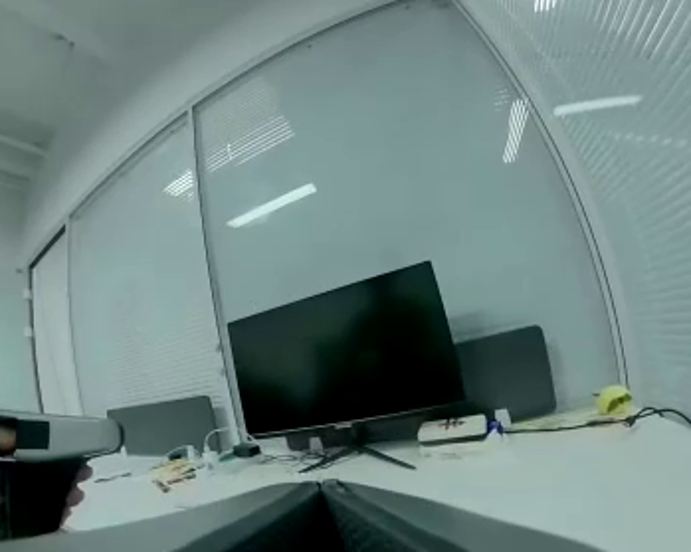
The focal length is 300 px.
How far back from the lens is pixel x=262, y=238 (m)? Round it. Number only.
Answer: 1.09
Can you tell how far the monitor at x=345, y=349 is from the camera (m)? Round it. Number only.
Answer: 0.75
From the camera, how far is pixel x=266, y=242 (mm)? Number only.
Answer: 1078
